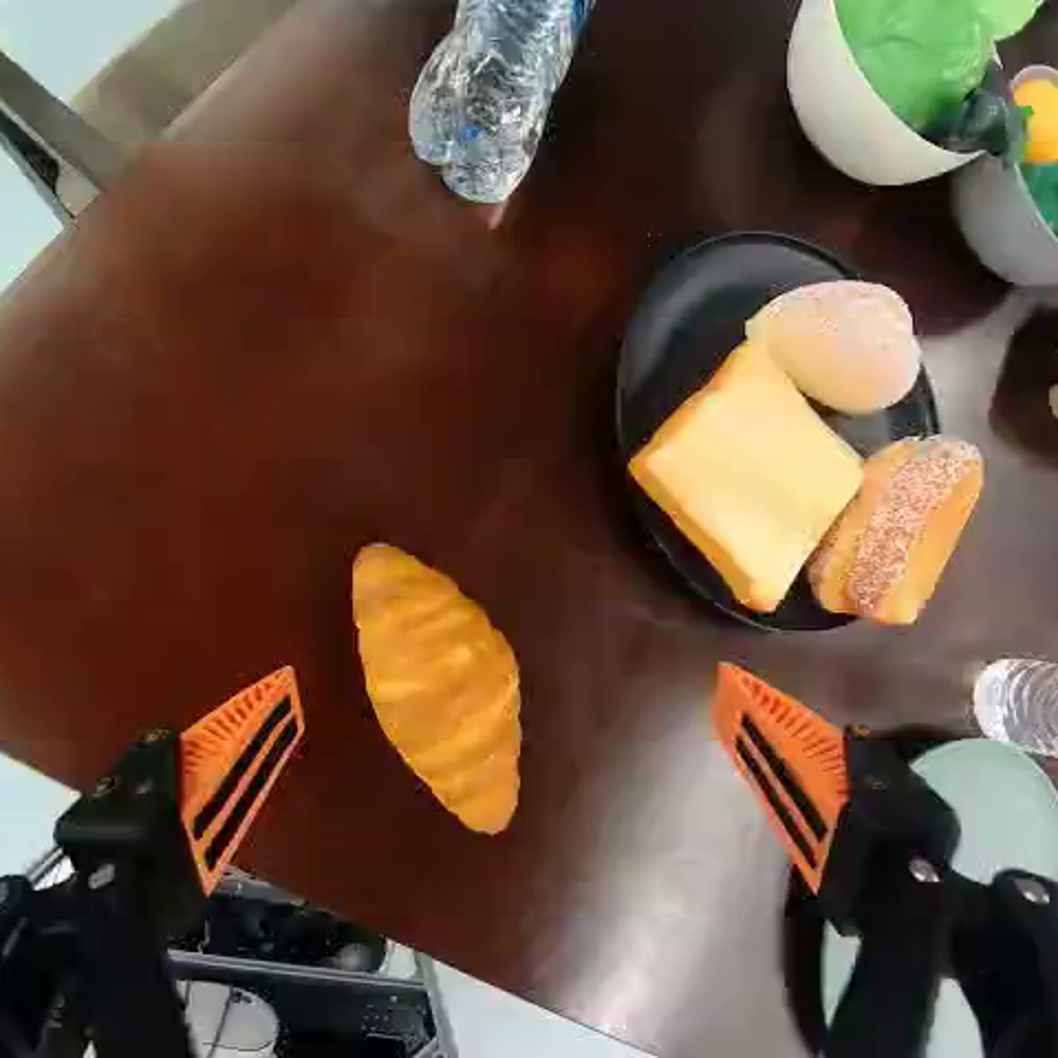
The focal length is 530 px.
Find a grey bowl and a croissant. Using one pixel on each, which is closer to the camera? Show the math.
Grey bowl: pixel (1017, 232), depth ~ 36.5 cm
Croissant: pixel (441, 702), depth ~ 22.3 cm
Compare the depths: 22.3 < 36.5
Closer to the camera: croissant
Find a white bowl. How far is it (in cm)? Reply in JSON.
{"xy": [849, 111], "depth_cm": 32.6}
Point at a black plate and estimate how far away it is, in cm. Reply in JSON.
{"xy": [673, 340], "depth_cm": 31.5}
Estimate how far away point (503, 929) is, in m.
0.266
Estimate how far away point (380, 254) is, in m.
0.272
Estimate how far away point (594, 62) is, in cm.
32.1
